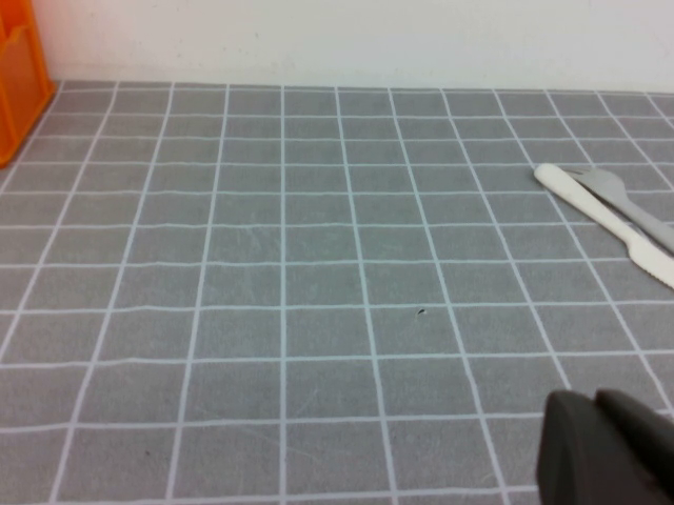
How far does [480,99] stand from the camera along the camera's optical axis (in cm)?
64.5

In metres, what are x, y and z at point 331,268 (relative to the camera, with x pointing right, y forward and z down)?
(-0.003, 0.440, 0.002)

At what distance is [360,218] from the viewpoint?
1.595 ft

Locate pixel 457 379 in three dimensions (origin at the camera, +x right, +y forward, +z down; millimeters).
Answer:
(72, 375, 66)

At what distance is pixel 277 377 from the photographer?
1.205 ft

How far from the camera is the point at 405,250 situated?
0.46m

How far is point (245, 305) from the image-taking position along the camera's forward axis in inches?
16.10

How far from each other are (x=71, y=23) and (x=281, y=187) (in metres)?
0.27

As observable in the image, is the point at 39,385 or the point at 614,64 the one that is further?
the point at 614,64

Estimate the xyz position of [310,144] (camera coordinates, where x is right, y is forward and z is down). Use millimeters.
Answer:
(-22, 562, -107)

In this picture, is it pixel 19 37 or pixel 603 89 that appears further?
pixel 603 89

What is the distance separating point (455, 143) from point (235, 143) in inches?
7.74

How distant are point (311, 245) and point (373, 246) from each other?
0.04m

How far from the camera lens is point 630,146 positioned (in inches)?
23.41

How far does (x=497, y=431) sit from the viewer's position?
0.35 meters

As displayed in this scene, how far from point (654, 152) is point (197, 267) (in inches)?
16.90

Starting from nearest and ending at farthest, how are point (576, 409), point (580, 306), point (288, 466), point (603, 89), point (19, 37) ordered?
point (576, 409) → point (288, 466) → point (580, 306) → point (19, 37) → point (603, 89)

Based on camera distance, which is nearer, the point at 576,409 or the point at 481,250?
the point at 576,409

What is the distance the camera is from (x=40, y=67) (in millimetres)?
575

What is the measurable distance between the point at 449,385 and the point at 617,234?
210mm

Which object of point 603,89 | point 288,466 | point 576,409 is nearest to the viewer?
point 576,409

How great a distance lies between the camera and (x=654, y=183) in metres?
0.55

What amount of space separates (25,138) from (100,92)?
9.4cm
